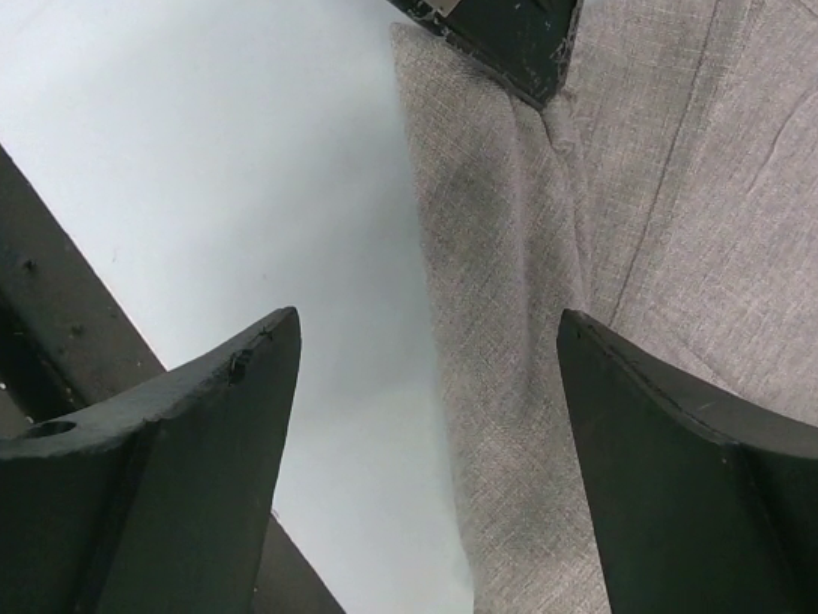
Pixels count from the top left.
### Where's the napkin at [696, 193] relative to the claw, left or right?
right

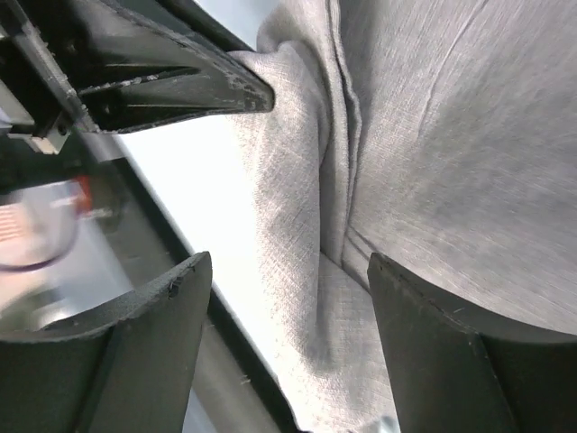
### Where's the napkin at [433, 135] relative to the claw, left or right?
right

